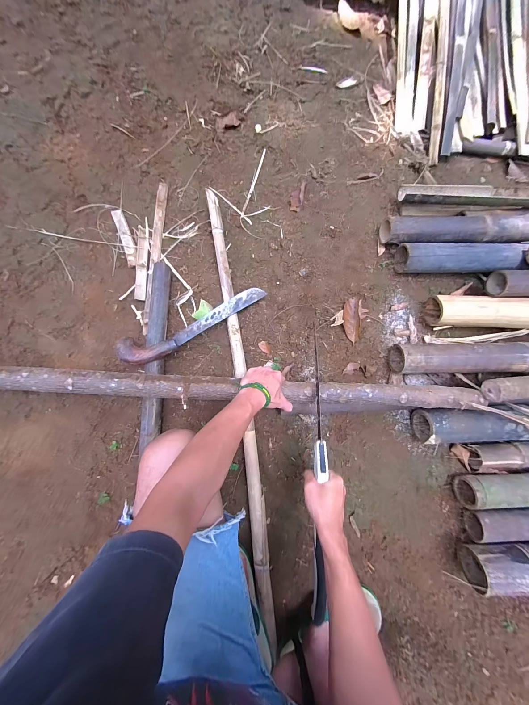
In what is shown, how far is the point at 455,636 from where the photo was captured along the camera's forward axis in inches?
22.99

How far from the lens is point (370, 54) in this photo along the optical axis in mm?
847

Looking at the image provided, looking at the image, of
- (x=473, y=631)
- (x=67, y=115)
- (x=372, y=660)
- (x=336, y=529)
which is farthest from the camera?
(x=67, y=115)

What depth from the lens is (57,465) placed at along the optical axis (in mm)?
616

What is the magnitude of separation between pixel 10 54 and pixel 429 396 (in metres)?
1.46

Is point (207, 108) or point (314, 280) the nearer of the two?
point (314, 280)

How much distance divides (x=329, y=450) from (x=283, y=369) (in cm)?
23.6

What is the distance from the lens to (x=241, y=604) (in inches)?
15.49

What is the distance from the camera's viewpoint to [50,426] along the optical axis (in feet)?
2.05

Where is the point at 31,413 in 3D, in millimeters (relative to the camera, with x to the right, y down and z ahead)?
(-582, 152, 626)

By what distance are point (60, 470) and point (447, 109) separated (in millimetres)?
1466

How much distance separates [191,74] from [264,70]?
23.1 centimetres

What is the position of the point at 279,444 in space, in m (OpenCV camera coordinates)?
(0.037, 0.235, 0.640)

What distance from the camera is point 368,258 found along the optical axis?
706 mm

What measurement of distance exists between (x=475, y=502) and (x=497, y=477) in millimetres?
81

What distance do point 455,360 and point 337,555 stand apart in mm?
509

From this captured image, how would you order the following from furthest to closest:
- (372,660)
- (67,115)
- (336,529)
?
(67,115), (336,529), (372,660)

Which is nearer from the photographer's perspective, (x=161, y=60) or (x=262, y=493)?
(x=262, y=493)

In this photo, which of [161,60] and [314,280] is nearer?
[314,280]

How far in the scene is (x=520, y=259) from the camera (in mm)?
654

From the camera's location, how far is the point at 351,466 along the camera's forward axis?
63.7 centimetres

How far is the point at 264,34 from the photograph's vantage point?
801 mm

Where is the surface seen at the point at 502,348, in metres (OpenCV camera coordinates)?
(0.575, -0.009, 0.607)
